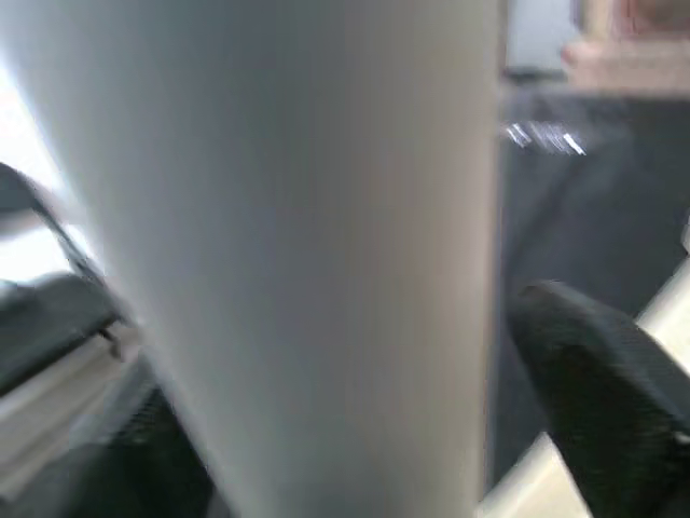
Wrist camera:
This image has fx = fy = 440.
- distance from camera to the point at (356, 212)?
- Close to 4 centimetres.
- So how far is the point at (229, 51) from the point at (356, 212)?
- I'd say 2 centimetres.
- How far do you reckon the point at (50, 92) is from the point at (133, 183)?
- I'd say 1 centimetre.
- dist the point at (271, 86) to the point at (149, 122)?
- approx 1 centimetre
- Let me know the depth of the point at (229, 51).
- I'd estimate 3 centimetres.
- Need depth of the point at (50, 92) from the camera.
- The depth is 4 centimetres.
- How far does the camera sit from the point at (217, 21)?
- Roughly 3 centimetres from the viewpoint.
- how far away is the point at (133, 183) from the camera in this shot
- 4 centimetres, roughly.
